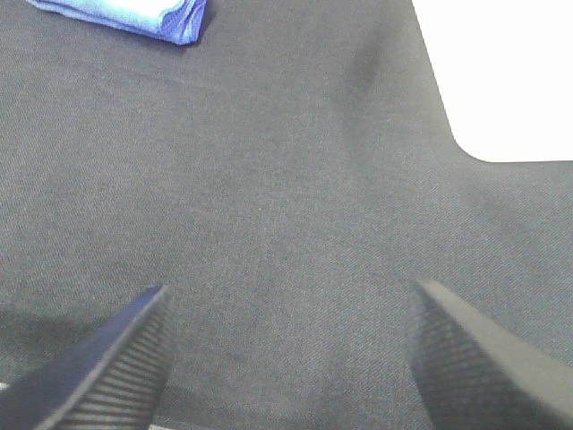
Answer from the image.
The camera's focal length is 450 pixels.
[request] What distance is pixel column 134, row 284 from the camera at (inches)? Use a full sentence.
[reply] Pixel column 134, row 284 lies at roughly 12.7 inches from the camera.
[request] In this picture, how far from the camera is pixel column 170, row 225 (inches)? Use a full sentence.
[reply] The distance from the camera to pixel column 170, row 225 is 13.6 inches.
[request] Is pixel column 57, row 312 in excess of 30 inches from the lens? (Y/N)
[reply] N
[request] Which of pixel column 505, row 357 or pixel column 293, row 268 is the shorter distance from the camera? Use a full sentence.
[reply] Looking at pixel column 505, row 357 and pixel column 293, row 268, what sits nearer the lens is pixel column 505, row 357.
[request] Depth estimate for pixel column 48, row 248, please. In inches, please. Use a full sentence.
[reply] Measured from the camera, pixel column 48, row 248 is 12.9 inches away.
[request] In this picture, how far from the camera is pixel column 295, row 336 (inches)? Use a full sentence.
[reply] The range from the camera to pixel column 295, row 336 is 12.5 inches.
